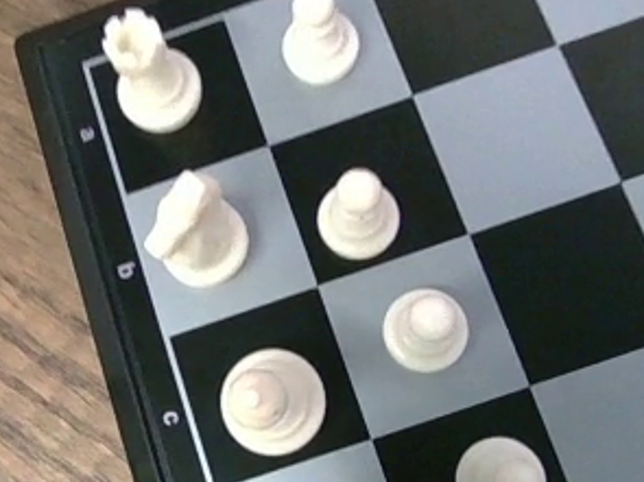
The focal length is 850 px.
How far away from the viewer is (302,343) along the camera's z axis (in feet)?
0.55

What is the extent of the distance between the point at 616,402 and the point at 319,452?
0.185 feet

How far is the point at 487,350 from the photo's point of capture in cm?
16.7

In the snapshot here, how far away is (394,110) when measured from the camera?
0.588 ft

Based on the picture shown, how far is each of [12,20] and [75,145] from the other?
0.05 m

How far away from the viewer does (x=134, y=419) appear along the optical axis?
0.547ft

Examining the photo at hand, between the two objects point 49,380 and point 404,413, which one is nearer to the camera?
point 404,413

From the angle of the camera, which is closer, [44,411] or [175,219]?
[175,219]

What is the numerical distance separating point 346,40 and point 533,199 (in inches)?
1.94

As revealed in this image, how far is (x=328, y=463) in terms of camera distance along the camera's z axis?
163 mm

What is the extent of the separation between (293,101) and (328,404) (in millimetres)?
63

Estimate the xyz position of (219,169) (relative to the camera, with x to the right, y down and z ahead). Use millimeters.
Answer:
(-22, -15, 178)

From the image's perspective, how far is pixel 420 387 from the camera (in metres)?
0.17

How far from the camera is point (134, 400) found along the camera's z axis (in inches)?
6.54

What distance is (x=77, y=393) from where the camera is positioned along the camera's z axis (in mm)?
184

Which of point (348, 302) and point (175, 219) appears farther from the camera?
point (348, 302)

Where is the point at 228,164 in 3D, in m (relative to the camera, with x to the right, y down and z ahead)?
(-0.020, -0.016, 0.178)

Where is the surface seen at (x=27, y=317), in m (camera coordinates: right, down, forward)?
(-0.067, 0.017, 0.189)

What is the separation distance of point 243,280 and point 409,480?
50mm

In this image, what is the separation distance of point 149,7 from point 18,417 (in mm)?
96

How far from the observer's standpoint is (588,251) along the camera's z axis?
171mm
